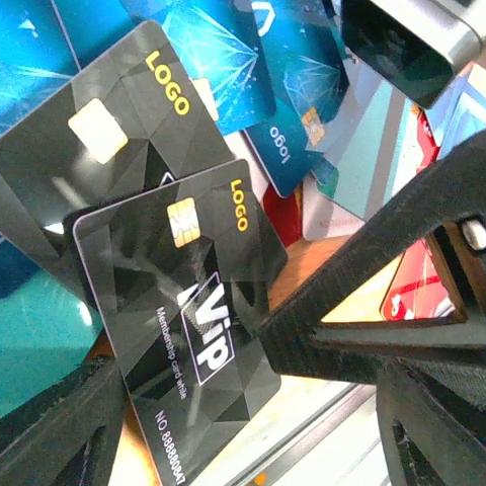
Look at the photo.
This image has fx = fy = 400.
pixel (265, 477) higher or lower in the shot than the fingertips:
lower
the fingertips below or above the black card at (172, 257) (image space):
below
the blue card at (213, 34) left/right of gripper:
left
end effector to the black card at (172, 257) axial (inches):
0.7
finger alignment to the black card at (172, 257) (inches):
0.8 left; 1.0 up
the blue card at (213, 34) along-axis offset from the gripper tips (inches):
1.6
